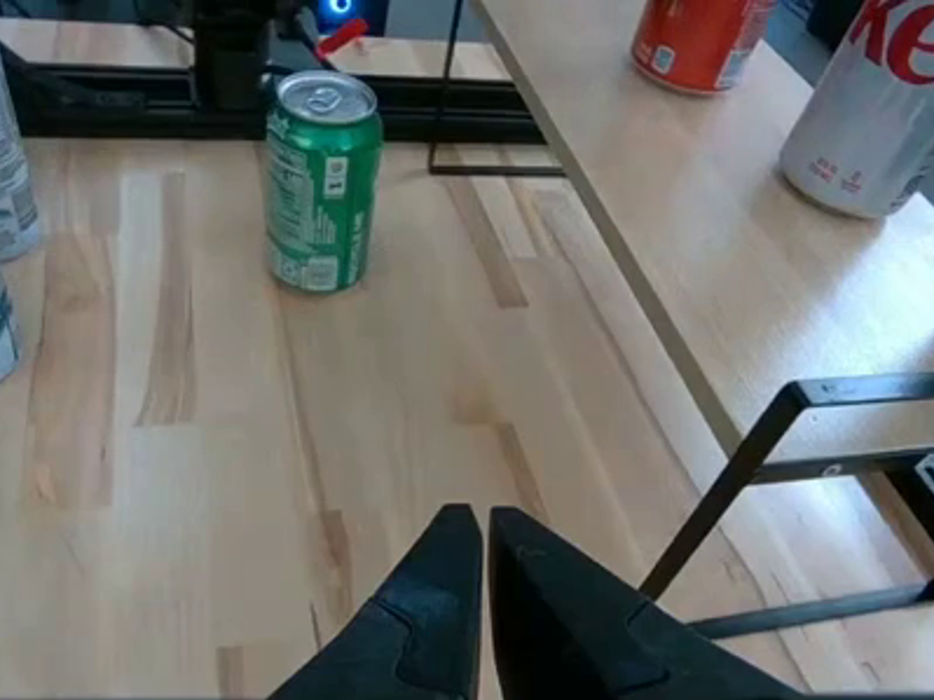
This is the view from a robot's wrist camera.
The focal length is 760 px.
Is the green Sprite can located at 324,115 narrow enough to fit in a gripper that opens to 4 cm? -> No.
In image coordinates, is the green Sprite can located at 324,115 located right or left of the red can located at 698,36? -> Left.
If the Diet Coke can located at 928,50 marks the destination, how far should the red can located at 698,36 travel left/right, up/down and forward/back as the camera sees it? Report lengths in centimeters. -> Right 5.7 cm, down 5.7 cm and back 10.4 cm.
